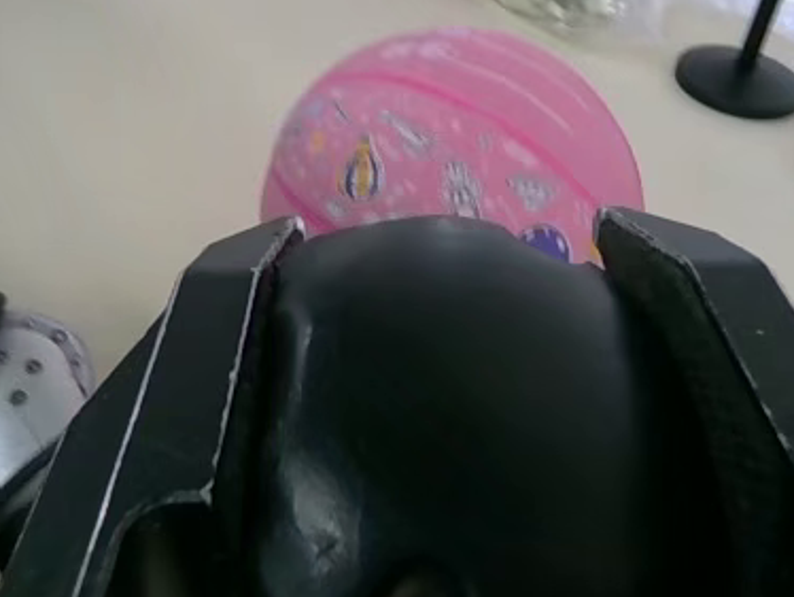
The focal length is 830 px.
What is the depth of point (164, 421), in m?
0.061
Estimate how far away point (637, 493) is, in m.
0.063
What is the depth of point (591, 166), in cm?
32.6
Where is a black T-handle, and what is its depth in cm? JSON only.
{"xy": [434, 453], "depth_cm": 6.3}
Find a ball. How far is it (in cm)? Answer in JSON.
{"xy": [442, 130], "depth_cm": 31.7}
